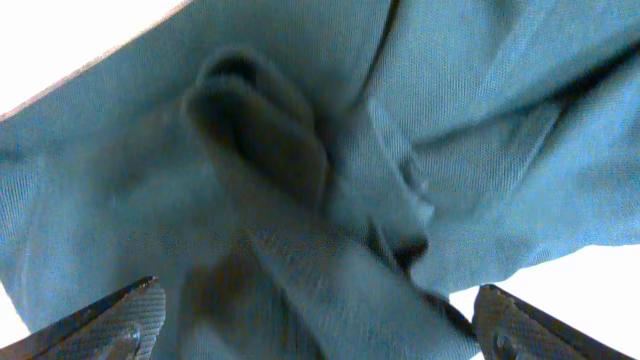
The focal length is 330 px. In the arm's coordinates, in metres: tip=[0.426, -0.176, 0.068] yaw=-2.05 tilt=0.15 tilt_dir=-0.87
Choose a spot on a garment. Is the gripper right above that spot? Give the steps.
Garment: at (301, 138)
Spot straight below the gripper: (317, 289)
Error right in the image ≈ -0.004 m
Error up in the image ≈ 0.038 m
Image right, in the arm's axes = (cos(yaw), sin(yaw)) = (cos(-2.05), sin(-2.05)) = (-0.461, -0.887)
Image up, in the arm's axes = (-sin(yaw), cos(yaw)) = (0.887, -0.461)
Move = error right × image right + error up × image up = -0.004 × (-0.461, -0.887) + 0.038 × (0.887, -0.461) = (0.036, -0.014) m
Goal = tip + move = (0.426, -0.176) + (0.036, -0.014) = (0.462, -0.190) m
Length of the move = √(0.036² + (-0.014)²) = 0.039 m
Lined up (within 0.02 m)? 0.039 ≥ 0.02, so no
